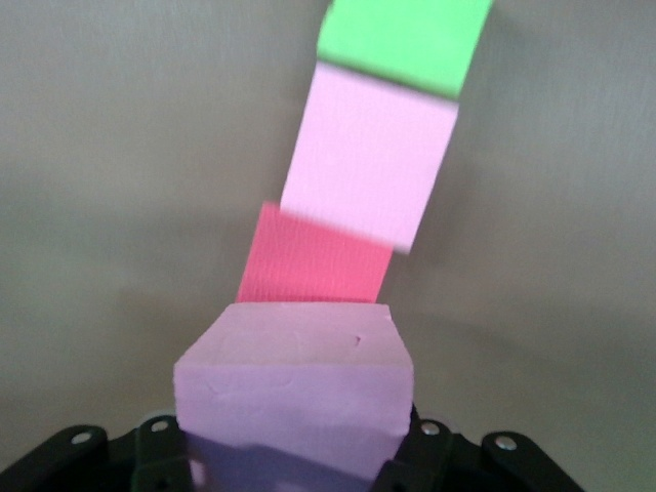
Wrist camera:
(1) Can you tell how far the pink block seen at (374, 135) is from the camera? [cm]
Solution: Close to 16.0 cm.
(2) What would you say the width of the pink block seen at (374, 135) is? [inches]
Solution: Around 2.3 in, I'd say.
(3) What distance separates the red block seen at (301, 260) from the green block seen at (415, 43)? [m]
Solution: 0.099 m or so.
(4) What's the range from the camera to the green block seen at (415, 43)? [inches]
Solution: Looks like 6.0 in.
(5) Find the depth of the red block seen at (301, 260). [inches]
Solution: The camera is 6.9 in from the red block seen at (301, 260).
